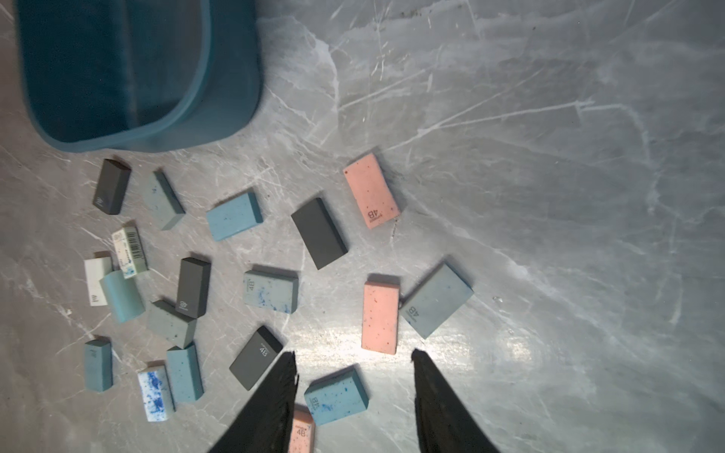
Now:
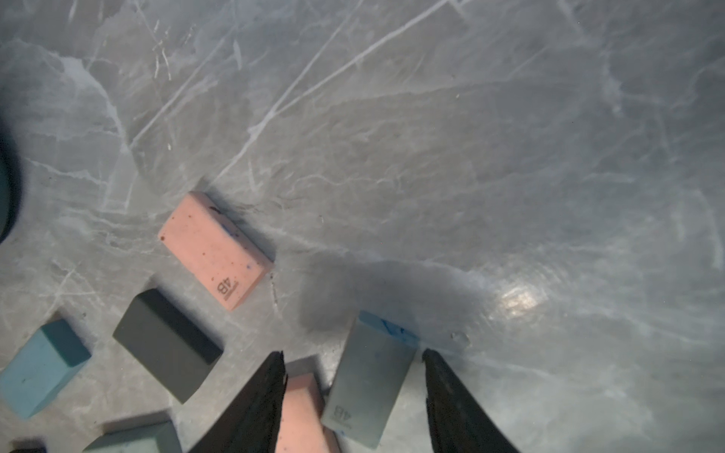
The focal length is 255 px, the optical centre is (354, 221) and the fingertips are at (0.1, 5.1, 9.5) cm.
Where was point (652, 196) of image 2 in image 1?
[650, 267]
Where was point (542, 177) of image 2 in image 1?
[588, 229]
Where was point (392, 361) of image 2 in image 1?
[456, 295]
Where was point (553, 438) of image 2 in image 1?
[530, 380]
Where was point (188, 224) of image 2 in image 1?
[365, 170]
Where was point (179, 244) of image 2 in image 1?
[355, 179]
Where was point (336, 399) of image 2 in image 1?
[413, 303]
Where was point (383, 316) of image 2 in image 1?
[456, 270]
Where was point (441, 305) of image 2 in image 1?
[495, 278]
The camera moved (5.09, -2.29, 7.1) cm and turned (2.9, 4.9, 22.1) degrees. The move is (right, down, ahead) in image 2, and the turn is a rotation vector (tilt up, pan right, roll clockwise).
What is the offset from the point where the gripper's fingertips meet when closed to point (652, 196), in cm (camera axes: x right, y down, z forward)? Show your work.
Match in image 1: (650, 267)
Lens distortion: small
With the camera's turn undone = (650, 267) rotated by (-2.9, -4.9, -22.1) degrees = (602, 174)
Shift in x = 602 - 652 = -50 px
Pixels from centre = 602 - 354 = 248 px
Depth = (focal length · move right - pixels from centre · move ahead) / shift = (255 · 5.09 - 248 · 7.1) / (-50) = (1297.95 - 1760.8) / (-50) = -462.85 / (-50) = 9.3 cm
Right of the camera = (x - centre x) · depth / focal length = (652 - 354) · 9.3 / 255 = 10.9 cm
Down from the camera = (y - centre y) · depth / focal length = (196 - 221) · 9.3 / 255 = -0.9 cm
Offset = (right, down, depth) - fingertips = (10.9, -0.9, 9.3) - (0.1, 5.1, 9.5) = (10.8, -6.0, -0.2) cm
If I closed now, would that point be between the fingertips? no
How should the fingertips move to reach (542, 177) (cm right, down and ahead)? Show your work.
Match in image 1: (588, 229)
Lens distortion: small, but non-square pixels can throw off triangulation
Depth by eye ≈ 9.4 cm
Right of the camera = (x - centre x) · depth / focal length = (542 - 354) · 9.4 / 255 = 6.9 cm
Down from the camera = (y - centre y) · depth / focal length = (177 - 221) · 9.4 / 255 = -1.6 cm
Offset = (right, down, depth) - fingertips = (6.9, -1.6, 9.4) - (0.1, 5.1, 9.5) = (6.8, -6.7, -0.1) cm
If I closed now, would that point be between the fingertips? no
